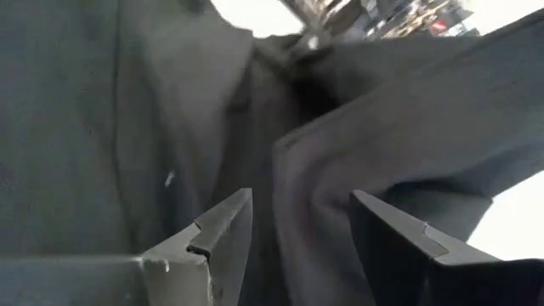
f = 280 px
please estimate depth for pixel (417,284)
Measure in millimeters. 67 millimeters
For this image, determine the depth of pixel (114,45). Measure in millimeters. 167 millimeters
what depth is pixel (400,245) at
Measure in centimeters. 7.3 centimeters
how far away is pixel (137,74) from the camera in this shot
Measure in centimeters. 16.9 centimeters
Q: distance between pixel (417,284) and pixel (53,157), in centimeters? 14.4 centimeters
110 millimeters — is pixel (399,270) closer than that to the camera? Yes
